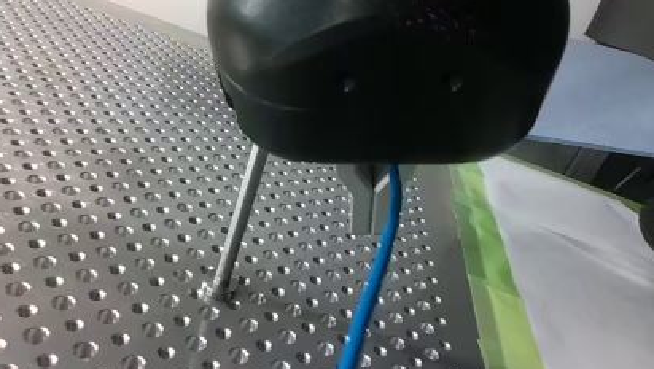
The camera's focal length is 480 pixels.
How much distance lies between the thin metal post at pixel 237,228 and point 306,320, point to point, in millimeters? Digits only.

63

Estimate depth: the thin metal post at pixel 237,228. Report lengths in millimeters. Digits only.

234

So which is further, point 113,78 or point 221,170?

point 113,78

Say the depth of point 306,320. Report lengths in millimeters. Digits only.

253

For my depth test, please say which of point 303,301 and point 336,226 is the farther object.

point 336,226

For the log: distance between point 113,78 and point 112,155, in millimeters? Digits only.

137

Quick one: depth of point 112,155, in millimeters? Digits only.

329

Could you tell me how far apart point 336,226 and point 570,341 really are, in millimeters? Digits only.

179

